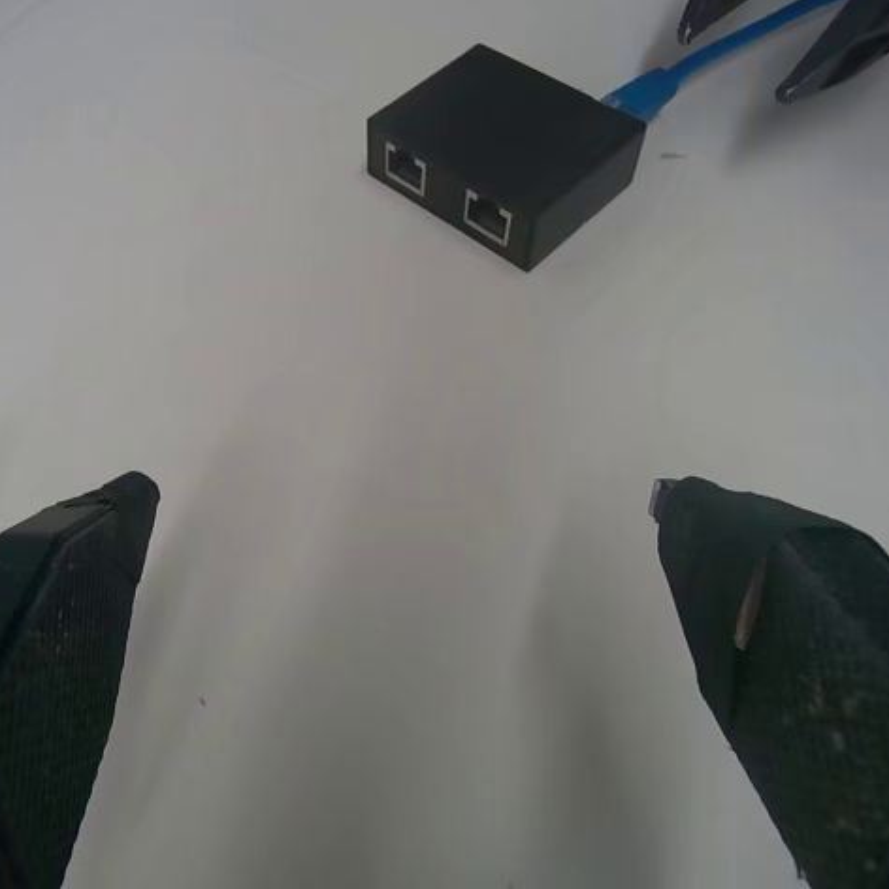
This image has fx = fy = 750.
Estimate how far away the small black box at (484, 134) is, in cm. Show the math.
Physical size ≈ 5.9 cm
Edge pixels: (413, 91), (601, 206)
Size in the image = sqrt((601 - 413)^2 + (206 - 91)^2) = 220 px
Distance = focal length * physical size / size in the image = 750 * 5.9 / 220 = 20.1 cm
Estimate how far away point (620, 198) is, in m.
0.193
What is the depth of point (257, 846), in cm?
11.9
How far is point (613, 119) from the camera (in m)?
0.187
